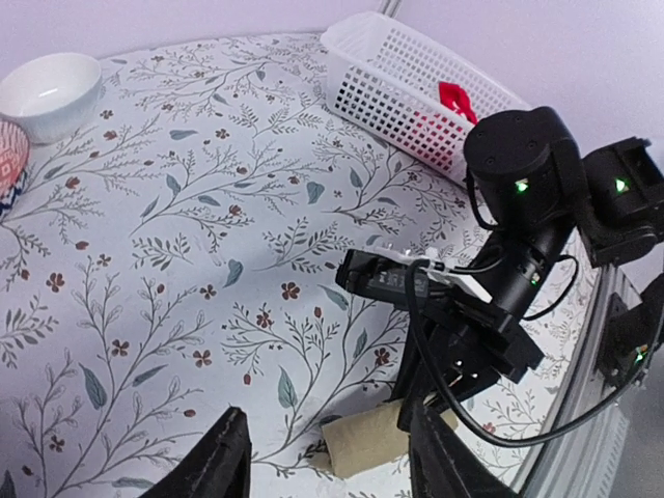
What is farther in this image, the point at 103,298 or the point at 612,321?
the point at 612,321

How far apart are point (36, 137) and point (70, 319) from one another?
0.182 m

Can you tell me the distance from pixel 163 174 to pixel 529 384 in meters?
0.439

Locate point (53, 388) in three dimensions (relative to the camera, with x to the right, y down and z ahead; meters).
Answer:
(-0.193, 0.101, 0.181)

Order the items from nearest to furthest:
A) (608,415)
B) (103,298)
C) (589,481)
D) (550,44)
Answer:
(103,298) < (589,481) < (608,415) < (550,44)

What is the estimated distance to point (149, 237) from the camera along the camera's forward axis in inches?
10.83

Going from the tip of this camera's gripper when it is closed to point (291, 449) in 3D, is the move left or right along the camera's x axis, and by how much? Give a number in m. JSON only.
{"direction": "left", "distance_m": 0.028}

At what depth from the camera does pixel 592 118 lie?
501 millimetres

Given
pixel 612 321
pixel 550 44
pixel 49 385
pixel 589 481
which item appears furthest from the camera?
pixel 550 44

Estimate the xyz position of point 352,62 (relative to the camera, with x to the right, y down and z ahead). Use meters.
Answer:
(0.026, -0.204, 0.362)

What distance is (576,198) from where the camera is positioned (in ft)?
0.597

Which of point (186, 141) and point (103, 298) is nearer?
point (103, 298)

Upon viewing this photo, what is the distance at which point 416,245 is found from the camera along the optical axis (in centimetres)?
37.8

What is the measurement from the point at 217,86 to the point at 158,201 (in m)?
0.210

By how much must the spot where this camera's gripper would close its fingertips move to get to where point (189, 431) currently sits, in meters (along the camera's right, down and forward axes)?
(-0.096, 0.075, 0.111)

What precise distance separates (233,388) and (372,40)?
1.877ft

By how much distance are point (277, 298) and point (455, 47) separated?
662mm

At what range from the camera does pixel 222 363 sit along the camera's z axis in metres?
0.241

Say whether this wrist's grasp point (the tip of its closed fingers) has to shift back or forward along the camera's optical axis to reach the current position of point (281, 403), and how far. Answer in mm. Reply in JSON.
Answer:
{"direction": "forward", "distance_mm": 146}

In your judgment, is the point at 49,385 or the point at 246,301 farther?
the point at 246,301

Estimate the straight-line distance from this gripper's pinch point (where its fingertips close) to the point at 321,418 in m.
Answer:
0.168

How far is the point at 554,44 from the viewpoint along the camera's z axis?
49.1cm

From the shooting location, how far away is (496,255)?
0.755 feet

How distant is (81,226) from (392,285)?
0.259 meters

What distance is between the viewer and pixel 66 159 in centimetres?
28.3

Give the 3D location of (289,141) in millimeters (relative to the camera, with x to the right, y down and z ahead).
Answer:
(-46, -121, 403)

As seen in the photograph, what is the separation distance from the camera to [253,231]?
1.035ft
